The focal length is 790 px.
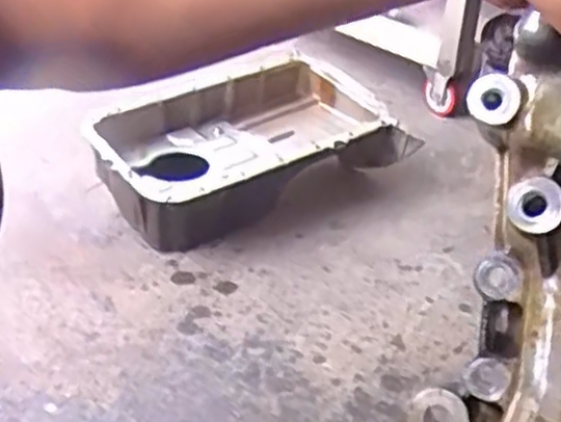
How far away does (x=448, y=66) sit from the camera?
1.43 metres

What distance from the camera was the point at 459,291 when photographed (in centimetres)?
99.2

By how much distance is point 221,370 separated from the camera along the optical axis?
2.779 feet

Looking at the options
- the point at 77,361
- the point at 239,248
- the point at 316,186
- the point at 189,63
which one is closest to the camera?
the point at 189,63

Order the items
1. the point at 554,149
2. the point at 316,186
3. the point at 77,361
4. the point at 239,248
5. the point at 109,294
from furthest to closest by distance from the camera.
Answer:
the point at 316,186 → the point at 239,248 → the point at 109,294 → the point at 77,361 → the point at 554,149

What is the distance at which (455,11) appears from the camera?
1.40 metres

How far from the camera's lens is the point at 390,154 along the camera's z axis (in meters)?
1.19

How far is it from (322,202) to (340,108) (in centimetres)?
16.2

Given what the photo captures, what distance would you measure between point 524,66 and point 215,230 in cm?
82.6

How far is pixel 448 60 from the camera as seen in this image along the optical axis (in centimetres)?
142.9

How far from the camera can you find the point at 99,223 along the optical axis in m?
1.11

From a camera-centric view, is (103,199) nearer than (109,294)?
No

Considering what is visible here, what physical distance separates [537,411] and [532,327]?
3.1 cm

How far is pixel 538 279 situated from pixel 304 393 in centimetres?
55.1

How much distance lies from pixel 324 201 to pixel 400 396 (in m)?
0.43

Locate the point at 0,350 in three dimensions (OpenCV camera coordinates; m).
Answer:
(-0.309, 0.154, 0.864)

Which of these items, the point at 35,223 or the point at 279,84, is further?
the point at 279,84

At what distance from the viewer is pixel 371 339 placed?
903 millimetres

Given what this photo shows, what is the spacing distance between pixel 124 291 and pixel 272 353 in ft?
0.71

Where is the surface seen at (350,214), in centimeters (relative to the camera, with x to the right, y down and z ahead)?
(10.2, 0.5, 116.3)

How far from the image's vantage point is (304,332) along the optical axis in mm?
905

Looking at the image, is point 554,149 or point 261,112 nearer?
point 554,149

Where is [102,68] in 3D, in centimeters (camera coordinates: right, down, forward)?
(-8.1, -6.5, 36.1)
